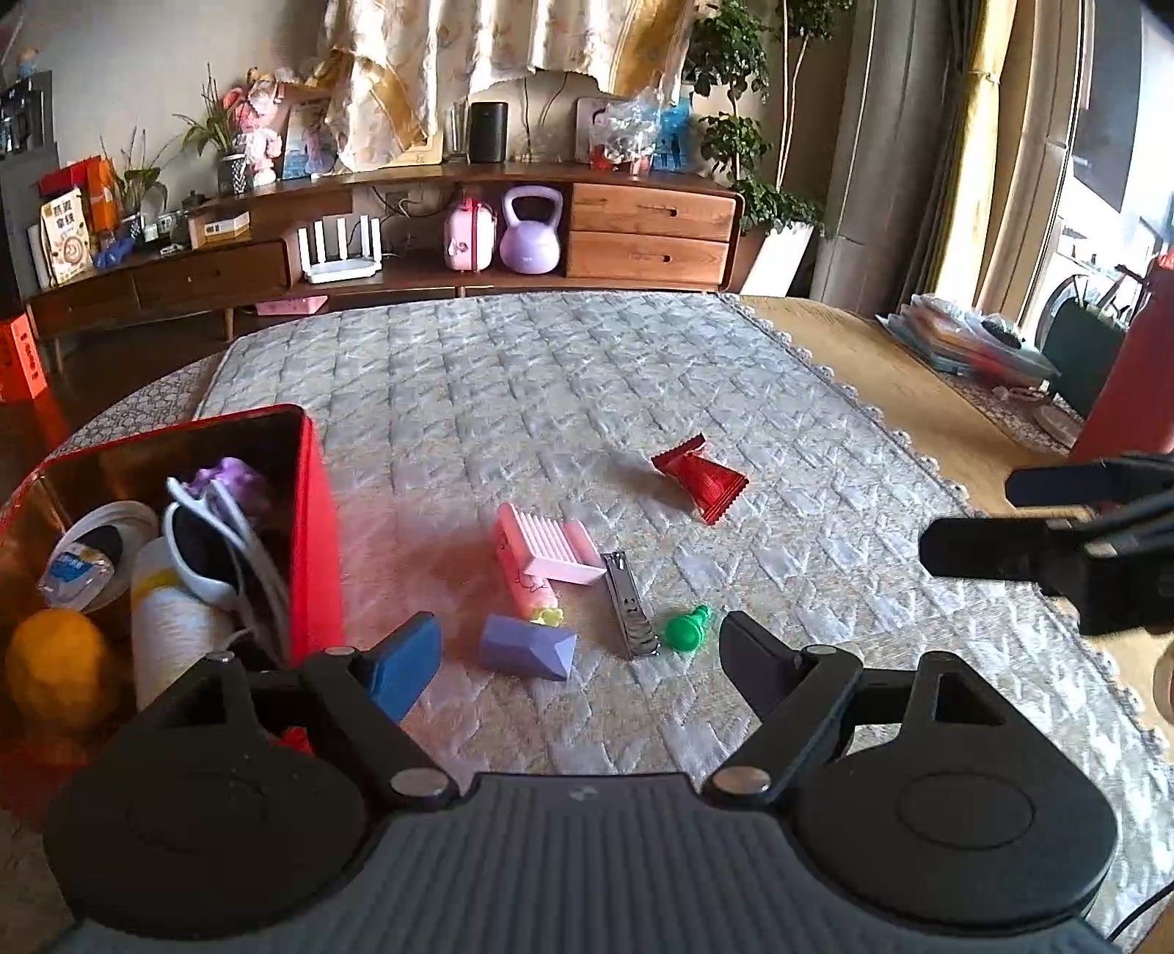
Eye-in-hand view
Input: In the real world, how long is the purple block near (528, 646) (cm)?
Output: 3.8 centimeters.
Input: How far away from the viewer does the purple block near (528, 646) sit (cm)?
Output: 20.6 centimeters.
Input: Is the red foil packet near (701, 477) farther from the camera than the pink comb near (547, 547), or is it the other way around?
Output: The red foil packet.
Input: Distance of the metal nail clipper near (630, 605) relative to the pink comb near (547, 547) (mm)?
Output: 46 millimeters.
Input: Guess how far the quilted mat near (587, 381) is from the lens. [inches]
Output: 15.9 inches.
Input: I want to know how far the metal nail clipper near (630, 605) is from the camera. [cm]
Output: 24.1 centimeters.
